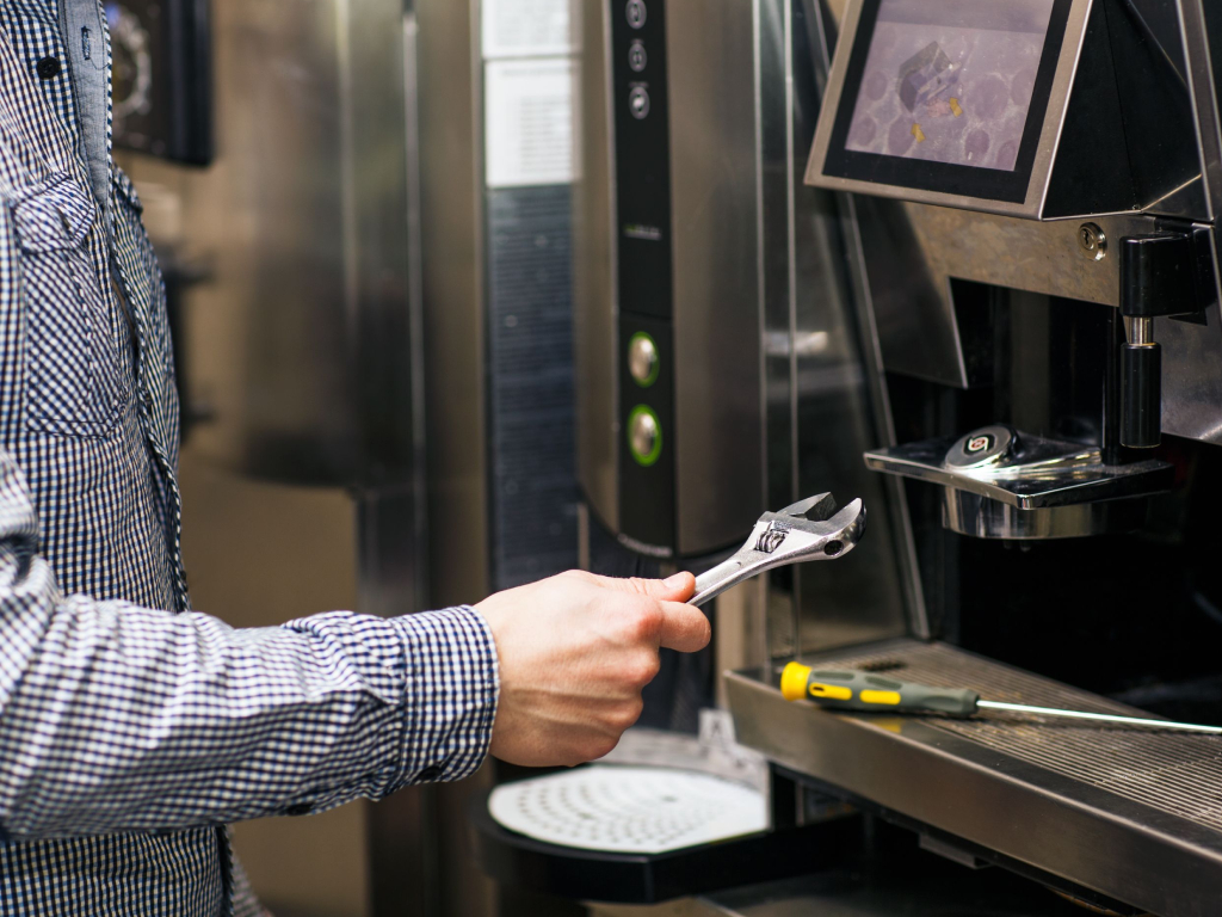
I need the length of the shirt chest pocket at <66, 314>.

Somewhere around 13.6 cm.

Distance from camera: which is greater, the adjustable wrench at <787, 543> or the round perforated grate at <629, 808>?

The round perforated grate, it's more distant.

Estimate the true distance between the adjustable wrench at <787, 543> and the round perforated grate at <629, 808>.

I'd say 45.7 cm.

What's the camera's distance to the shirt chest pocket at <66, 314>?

Around 119.4 cm.

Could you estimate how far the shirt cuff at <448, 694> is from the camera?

Maybe 116.6 cm.

